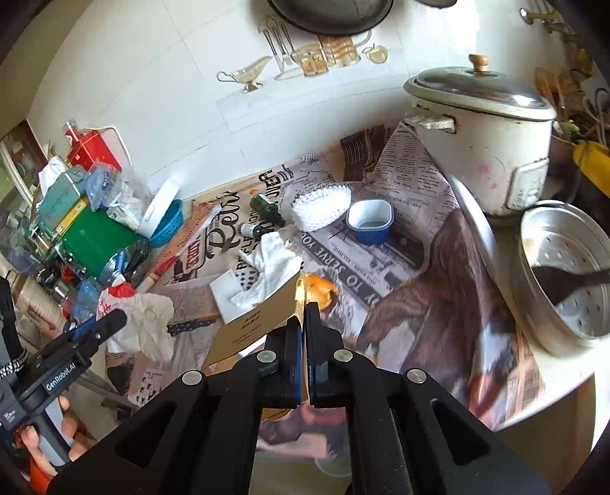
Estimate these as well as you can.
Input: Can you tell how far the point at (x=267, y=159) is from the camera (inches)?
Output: 21.4 in
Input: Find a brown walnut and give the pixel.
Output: I can't find the brown walnut in this picture.
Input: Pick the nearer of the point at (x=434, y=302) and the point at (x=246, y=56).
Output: the point at (x=434, y=302)
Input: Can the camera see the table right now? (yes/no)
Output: yes
